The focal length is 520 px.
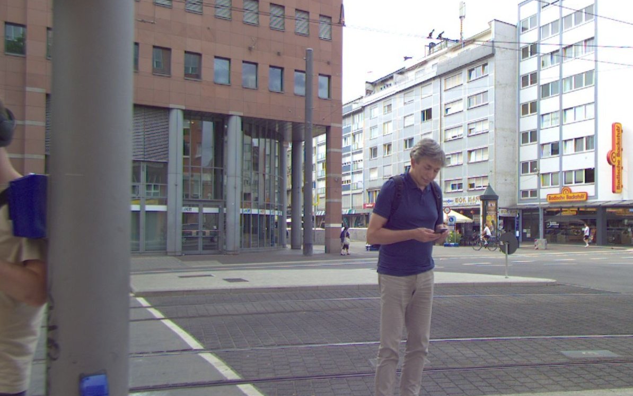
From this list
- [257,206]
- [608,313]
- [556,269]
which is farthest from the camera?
[257,206]

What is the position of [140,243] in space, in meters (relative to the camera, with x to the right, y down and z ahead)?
(-8.05, 2.07, 25.52)

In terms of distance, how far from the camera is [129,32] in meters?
1.89

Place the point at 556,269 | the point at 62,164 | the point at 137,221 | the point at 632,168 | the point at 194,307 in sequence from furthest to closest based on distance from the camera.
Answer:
the point at 632,168 → the point at 137,221 → the point at 556,269 → the point at 194,307 → the point at 62,164

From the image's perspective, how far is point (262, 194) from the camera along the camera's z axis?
30.1m

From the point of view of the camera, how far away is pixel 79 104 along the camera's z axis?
179 centimetres

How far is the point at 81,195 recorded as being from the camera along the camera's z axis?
1781 mm

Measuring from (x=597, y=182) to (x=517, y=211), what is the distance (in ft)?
33.4

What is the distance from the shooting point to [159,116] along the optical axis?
26.1 meters

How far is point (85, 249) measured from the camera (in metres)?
1.72

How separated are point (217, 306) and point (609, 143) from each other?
4091 centimetres

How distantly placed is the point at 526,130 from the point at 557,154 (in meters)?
4.93

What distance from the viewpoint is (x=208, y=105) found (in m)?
26.6

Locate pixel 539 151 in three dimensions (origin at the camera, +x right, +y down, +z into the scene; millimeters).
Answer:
(22109, -4489, 49456)

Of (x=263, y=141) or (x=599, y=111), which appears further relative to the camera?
(x=599, y=111)

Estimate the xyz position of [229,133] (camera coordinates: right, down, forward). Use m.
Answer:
(-4.25, -3.08, 27.12)

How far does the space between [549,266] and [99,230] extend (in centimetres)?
1747

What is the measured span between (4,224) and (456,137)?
57023 millimetres

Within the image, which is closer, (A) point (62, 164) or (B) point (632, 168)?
(A) point (62, 164)

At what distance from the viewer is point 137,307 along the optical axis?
31.9ft

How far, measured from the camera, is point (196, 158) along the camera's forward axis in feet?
103

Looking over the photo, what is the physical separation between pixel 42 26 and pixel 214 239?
2647 centimetres

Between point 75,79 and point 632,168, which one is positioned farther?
point 632,168
